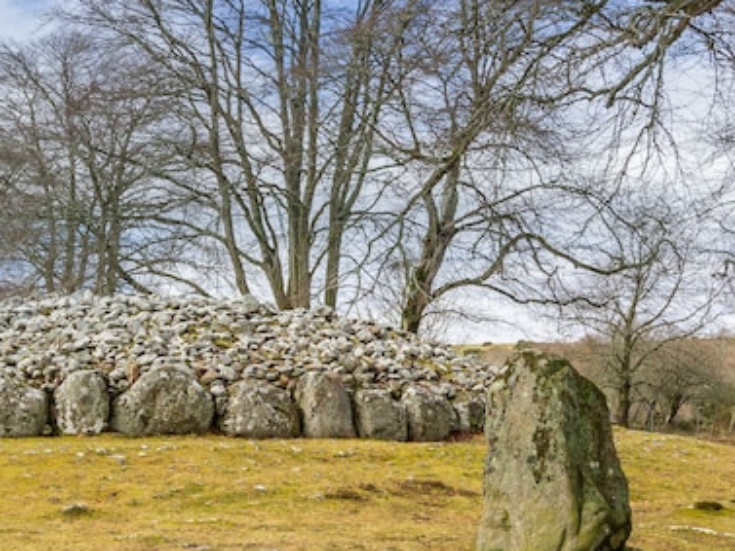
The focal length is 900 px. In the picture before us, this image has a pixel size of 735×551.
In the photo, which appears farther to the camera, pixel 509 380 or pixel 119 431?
pixel 119 431

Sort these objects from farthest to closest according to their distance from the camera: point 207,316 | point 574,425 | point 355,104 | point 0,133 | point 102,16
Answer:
point 0,133 → point 102,16 → point 207,316 → point 355,104 → point 574,425

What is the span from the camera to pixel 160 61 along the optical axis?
67.7 ft

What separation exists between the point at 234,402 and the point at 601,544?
7.32 meters

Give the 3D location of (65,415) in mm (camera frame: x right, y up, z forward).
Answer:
(-4111, -1902, 11773)

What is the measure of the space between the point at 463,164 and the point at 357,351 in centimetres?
891

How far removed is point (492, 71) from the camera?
5125 mm

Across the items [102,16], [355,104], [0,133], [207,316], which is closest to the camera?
[355,104]

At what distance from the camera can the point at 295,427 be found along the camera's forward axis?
1257cm

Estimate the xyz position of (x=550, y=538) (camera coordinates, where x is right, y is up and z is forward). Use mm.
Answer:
(1181, -1711, 5781)

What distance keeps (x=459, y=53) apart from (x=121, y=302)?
40.9 ft

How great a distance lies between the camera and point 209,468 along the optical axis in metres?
9.83

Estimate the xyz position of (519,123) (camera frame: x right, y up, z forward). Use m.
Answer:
(0.84, 0.84, 5.20)

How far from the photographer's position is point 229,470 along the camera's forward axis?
9.81 meters

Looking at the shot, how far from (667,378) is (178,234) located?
20.6 meters

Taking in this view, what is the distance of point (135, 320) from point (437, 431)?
18.3ft

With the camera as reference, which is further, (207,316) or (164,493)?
(207,316)

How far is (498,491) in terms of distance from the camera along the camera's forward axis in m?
6.06

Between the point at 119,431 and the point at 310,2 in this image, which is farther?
the point at 310,2

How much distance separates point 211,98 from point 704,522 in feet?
51.9

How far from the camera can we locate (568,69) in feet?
16.6

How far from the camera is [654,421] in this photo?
3692cm

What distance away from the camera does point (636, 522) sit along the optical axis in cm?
805
